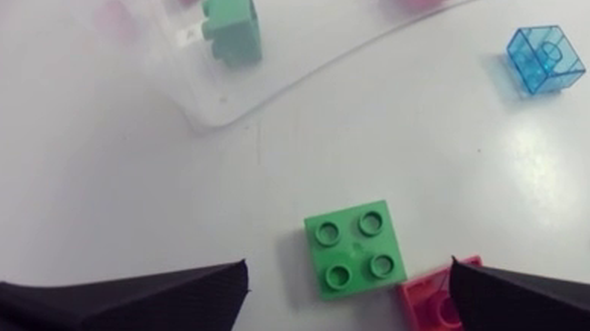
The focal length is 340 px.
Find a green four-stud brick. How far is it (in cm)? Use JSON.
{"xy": [355, 251], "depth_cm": 12.3}
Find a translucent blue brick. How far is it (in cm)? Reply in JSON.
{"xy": [545, 58], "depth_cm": 14.6}
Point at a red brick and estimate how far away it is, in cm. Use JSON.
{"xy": [437, 315], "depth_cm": 11.3}
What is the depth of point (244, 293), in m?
0.11
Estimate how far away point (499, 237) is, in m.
0.14
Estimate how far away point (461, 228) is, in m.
0.14
